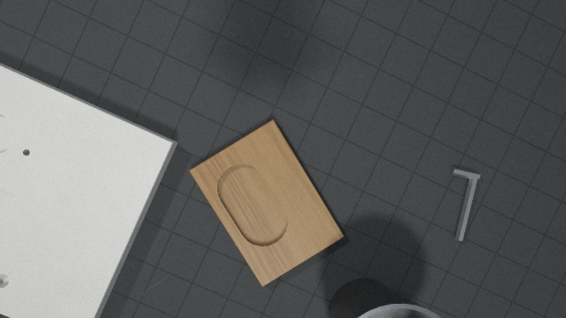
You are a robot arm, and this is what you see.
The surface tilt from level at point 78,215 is 0 degrees.
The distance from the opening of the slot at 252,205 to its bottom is 4 millimetres.
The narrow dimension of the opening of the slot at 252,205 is 38 millimetres.
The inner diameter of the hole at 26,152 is 5 millimetres.
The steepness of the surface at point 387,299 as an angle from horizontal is 81 degrees.
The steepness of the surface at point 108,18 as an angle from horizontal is 0 degrees.
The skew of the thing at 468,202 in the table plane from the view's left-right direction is 78 degrees.
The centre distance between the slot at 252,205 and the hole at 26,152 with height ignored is 170 millimetres.
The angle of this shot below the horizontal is 86 degrees.
